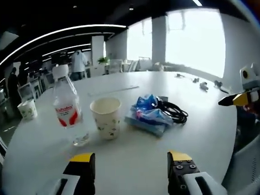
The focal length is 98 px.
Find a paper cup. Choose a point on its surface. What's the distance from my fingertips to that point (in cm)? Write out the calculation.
Where the fingertips would meet: at (126, 150), depth ~ 12.4 cm
Paper cup: at (105, 117), depth ~ 17.8 cm
Forward = object depth - fingertip depth = 17.8 - 12.4 = 5.4 cm
Right of the fingertips ~ -4.1 cm
Down from the fingertips ~ -4.1 cm
Straight-line distance = sqrt(forward**2 + right**2 + down**2) = sqrt(5.4**2 + (-4.1)**2 + (-4.1)**2) = 7.9 cm
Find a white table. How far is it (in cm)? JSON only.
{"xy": [124, 151], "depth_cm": 19.5}
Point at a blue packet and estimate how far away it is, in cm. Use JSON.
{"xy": [148, 114], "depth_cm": 24.3}
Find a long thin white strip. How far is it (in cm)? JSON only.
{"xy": [112, 90], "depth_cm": 52.6}
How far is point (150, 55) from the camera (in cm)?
290.2
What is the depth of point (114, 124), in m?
0.20
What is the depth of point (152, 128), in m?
0.23
